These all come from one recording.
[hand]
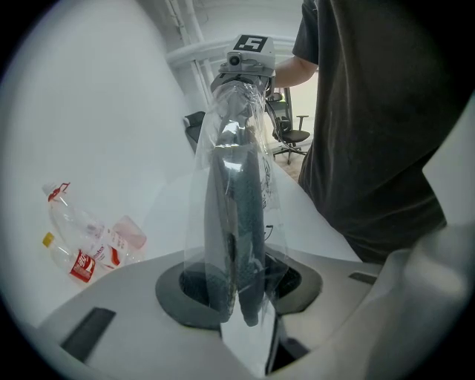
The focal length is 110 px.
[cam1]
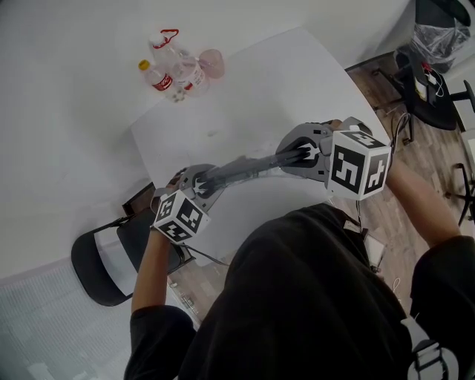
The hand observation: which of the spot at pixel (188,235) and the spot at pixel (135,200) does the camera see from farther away the spot at pixel (135,200)
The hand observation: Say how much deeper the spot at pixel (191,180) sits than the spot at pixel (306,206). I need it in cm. 27.7 cm
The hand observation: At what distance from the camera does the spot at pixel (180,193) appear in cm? 47.0 cm
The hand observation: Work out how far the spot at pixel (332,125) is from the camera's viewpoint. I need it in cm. 12.6 cm
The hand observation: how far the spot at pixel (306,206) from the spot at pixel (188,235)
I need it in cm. 32.3 cm
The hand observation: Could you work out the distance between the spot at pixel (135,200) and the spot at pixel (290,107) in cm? 262.3 cm
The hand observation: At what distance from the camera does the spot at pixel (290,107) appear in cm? 180.1 cm
